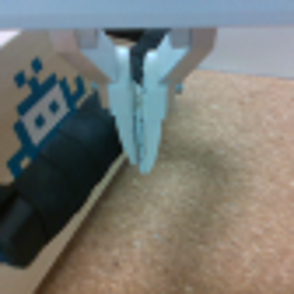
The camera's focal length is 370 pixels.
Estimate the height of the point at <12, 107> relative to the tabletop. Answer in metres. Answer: 0.163
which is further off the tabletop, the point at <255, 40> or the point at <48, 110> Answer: point at <48, 110>
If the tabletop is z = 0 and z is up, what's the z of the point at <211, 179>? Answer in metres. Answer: 0.000
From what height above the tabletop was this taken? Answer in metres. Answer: 0.268
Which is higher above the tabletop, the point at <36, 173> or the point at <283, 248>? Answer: point at <36, 173>
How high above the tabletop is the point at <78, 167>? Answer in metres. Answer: 0.133
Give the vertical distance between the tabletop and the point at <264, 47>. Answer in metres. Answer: 0.034
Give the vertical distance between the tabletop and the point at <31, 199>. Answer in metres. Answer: 0.139
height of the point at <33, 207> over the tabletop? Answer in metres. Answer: 0.137
